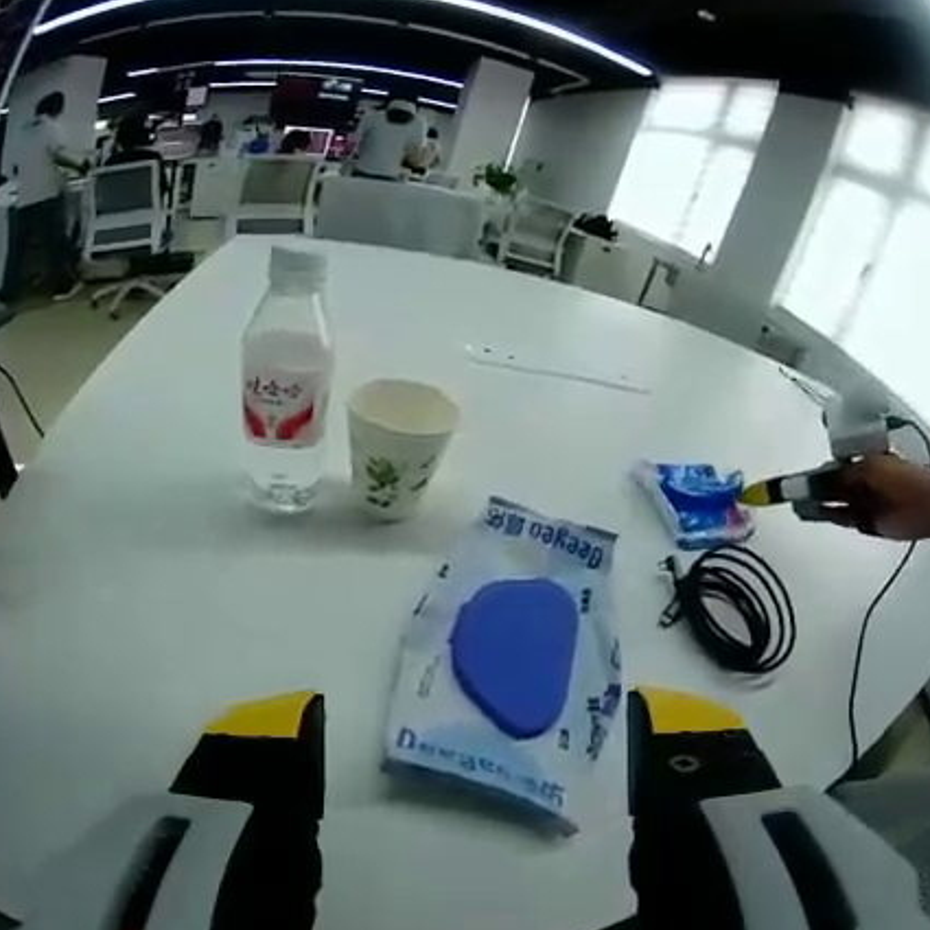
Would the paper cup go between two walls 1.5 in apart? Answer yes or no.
no

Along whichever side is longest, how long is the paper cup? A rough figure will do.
4 in

